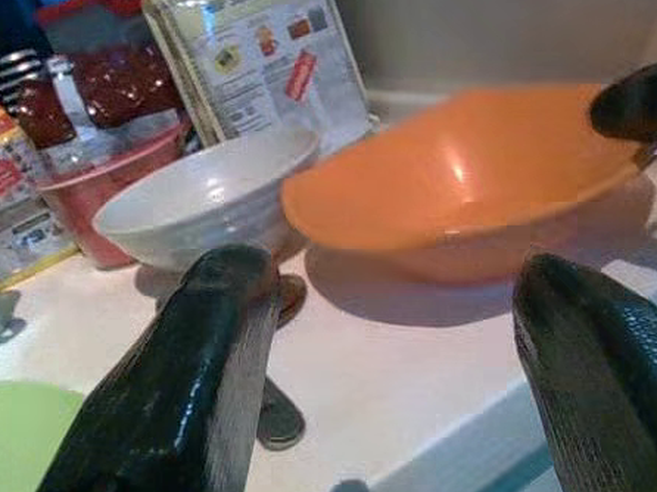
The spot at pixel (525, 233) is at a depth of 23.0 cm.
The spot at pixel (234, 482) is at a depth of 7.9 cm.
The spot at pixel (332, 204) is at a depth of 33.6 cm.
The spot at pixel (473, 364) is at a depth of 24.4 cm.
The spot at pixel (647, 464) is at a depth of 6.1 cm.
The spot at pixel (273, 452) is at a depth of 23.7 cm.
